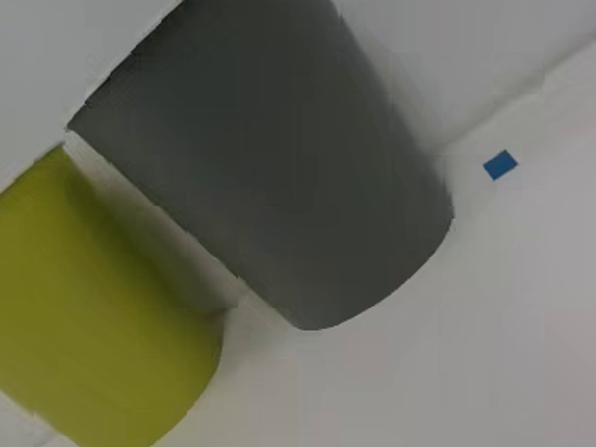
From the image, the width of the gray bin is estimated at 16 cm.
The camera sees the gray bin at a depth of 37 cm.
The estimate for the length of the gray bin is 23 cm.
